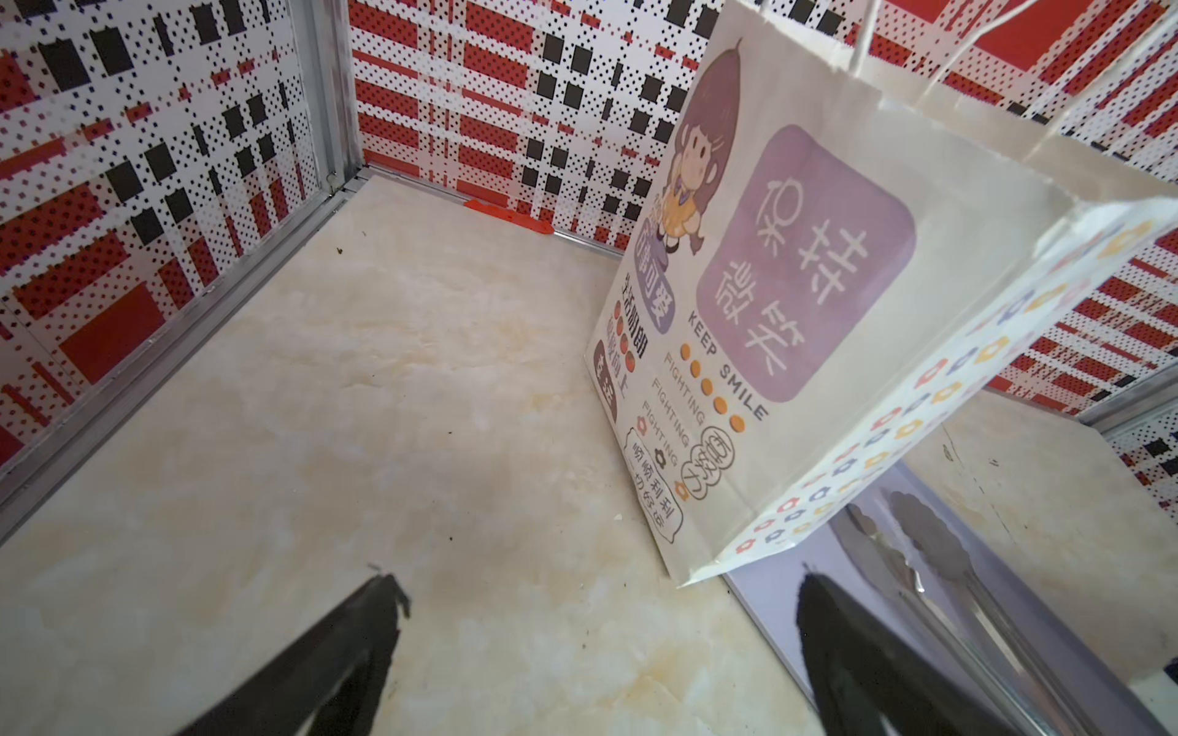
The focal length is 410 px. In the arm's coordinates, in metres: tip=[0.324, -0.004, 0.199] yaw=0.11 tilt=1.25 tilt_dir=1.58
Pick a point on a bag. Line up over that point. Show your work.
Bag: pixel (865, 243)
Going straight down, the gripper lands at: (492, 714)
Gap right in the image ≈ 0.074 m
Gap up in the image ≈ 0.090 m
Image right, in the arm's axes = (cos(yaw), sin(yaw)) = (cos(0.11), sin(0.11)) = (0.994, 0.110)
Image up, in the arm's axes = (-sin(yaw), cos(yaw)) = (-0.110, 0.994)
Move = gap right × image right + gap up × image up = 0.074 × (0.994, 0.110) + 0.090 × (-0.110, 0.994) = (0.064, 0.098) m
New position = tip + move = (0.324, -0.004) + (0.064, 0.098) = (0.388, 0.094) m
Distance to move = √(0.064² + 0.098²) = 0.117 m
Lined up to begin with (within 0.02 m)? 0.117 ≥ 0.02, so no
